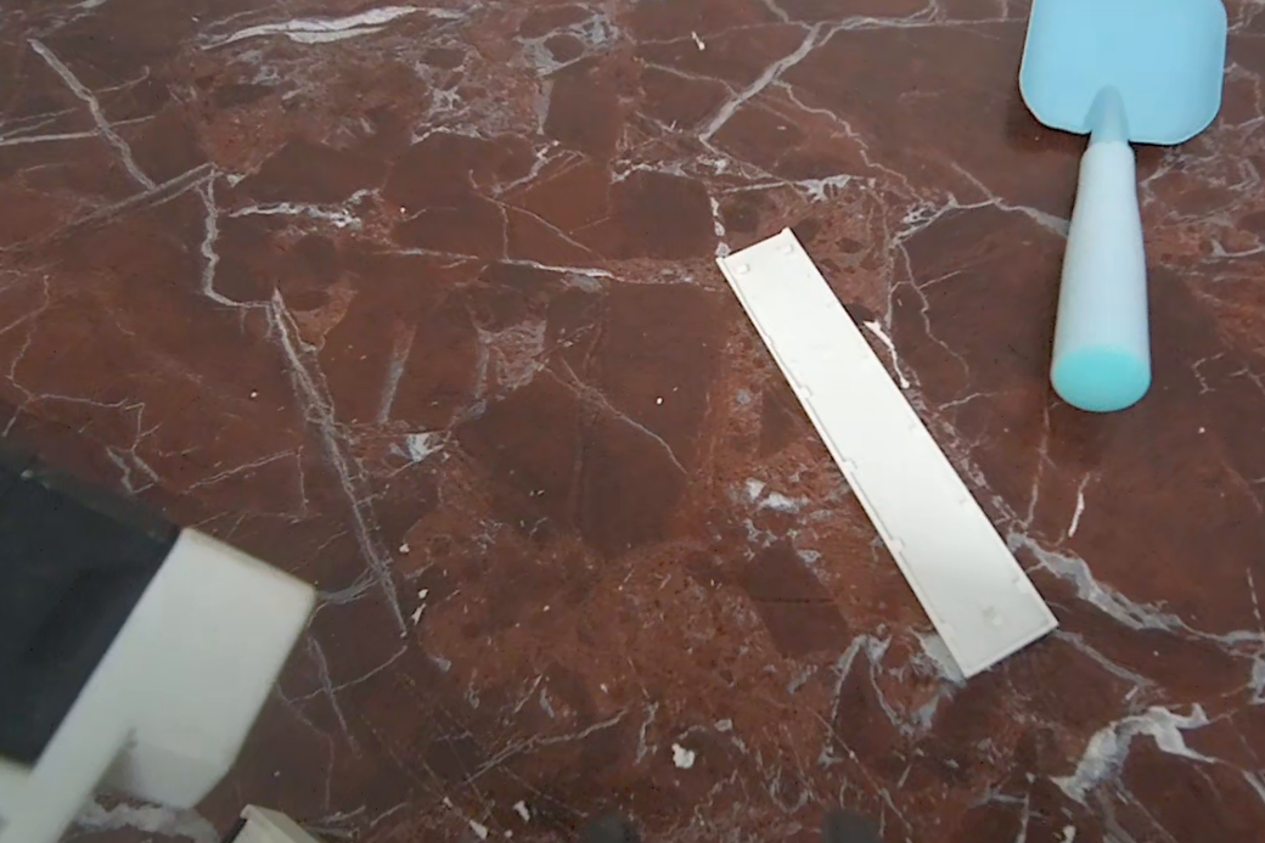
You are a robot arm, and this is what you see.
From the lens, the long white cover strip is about 22.9 cm away.
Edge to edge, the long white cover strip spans 2.8 cm.
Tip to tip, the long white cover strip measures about 14.7 cm.
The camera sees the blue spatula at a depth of 31.3 cm.
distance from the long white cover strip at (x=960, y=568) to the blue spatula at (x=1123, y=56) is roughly 20.5 cm
